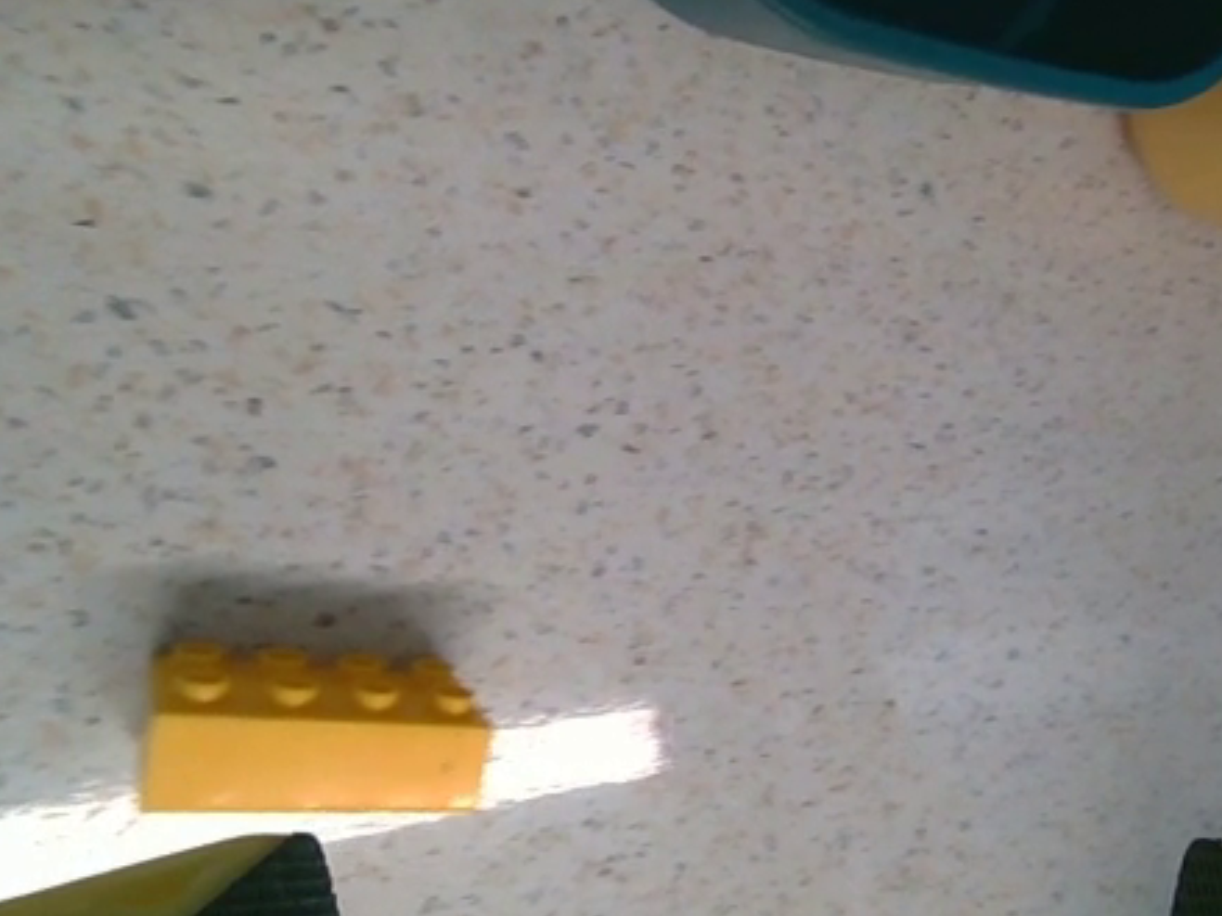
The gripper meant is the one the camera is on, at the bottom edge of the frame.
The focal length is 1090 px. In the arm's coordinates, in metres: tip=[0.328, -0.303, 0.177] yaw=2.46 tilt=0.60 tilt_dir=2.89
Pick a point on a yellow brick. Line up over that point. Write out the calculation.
Yellow brick: at (313, 728)
Spot straight below the gripper: (352, 504)
Gap right in the image ≈ -0.016 m
Gap up in the image ≈ -0.035 m
Image right, in the arm's axes = (cos(yaw), sin(yaw)) = (cos(2.46), sin(2.46)) = (-0.777, 0.630)
Image up, in the arm's axes = (-sin(yaw), cos(yaw)) = (-0.630, -0.777)
Move = gap right × image right + gap up × image up = -0.016 × (-0.777, 0.630) + (-0.035) × (-0.630, -0.777) = (0.034, 0.017) m
Target = tip + move = (0.328, -0.303) + (0.034, 0.017) = (0.362, -0.286) m
Length of the move = √(0.034² + 0.017²) = 0.038 m
Lined up before the move (within 0.02 m)? 0.038 ≥ 0.02, so no
